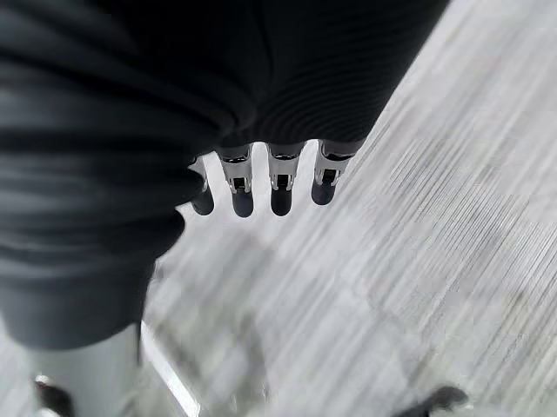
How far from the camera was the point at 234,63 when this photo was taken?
1.67 inches

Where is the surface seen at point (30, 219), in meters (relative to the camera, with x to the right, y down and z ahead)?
(-0.038, -0.001, 0.044)

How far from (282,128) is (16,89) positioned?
5.8 centimetres

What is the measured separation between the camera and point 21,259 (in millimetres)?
48

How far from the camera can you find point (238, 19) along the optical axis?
4.4 centimetres

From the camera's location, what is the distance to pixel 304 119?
7.4 cm

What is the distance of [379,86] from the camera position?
59 millimetres

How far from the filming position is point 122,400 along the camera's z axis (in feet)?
0.32

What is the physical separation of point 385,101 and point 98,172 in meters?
0.07

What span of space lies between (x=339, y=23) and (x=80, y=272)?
6.2 centimetres

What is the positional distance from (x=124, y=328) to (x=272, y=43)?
67mm

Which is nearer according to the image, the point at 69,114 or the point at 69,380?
the point at 69,114

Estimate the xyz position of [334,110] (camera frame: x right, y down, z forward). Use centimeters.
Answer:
(1.8, -2.9, 7.0)

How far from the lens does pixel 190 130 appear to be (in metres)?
0.05

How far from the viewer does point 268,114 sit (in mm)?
71

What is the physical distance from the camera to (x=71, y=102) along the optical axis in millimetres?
37

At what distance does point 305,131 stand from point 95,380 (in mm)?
85

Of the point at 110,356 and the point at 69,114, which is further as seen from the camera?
the point at 110,356

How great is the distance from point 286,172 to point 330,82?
70 mm

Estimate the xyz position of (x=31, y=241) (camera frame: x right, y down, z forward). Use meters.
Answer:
(-0.039, 0.003, 0.047)
